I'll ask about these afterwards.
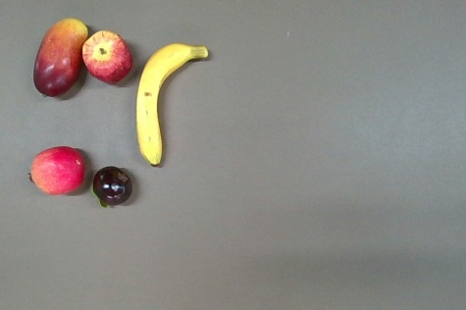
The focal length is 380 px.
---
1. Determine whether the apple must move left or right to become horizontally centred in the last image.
right
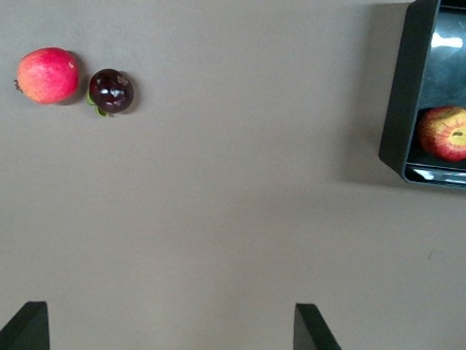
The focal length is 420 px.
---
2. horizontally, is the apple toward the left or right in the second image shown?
right
